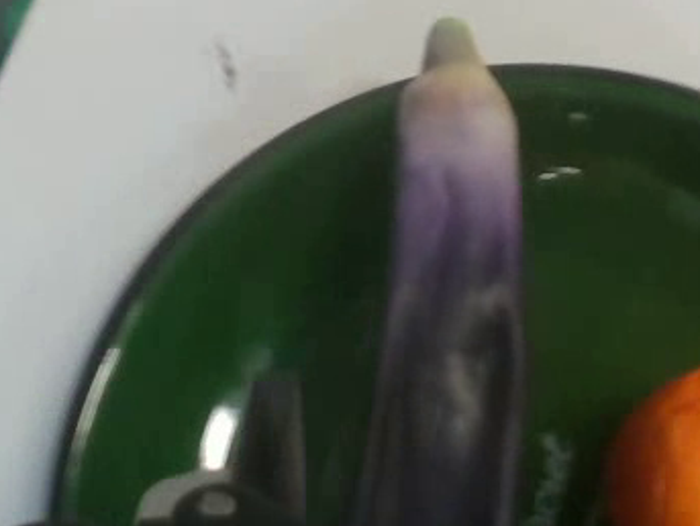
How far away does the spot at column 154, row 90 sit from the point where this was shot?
342 millimetres

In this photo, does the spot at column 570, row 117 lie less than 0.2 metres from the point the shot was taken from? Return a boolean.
False

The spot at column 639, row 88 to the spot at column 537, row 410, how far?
83 millimetres

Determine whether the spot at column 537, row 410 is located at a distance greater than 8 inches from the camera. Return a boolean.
True

